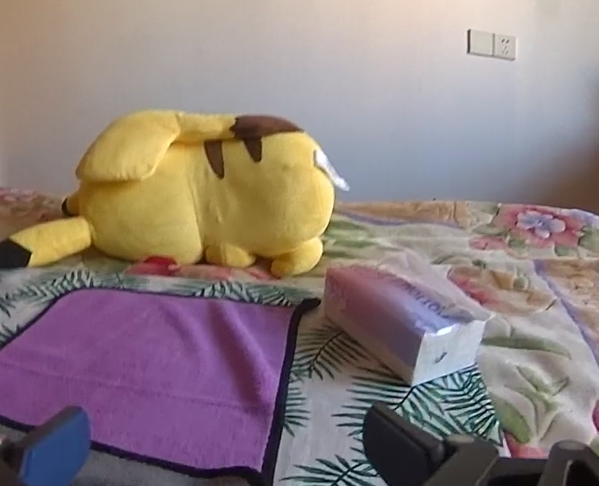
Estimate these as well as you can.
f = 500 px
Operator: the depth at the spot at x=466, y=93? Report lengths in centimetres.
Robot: 156.4
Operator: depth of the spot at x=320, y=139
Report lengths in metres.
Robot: 1.664
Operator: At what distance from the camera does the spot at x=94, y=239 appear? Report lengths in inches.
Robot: 26.7
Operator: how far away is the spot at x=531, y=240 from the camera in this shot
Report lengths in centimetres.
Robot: 84.7
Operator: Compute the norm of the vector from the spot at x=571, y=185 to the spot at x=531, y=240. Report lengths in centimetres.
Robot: 96.0
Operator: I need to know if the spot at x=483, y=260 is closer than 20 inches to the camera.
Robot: No
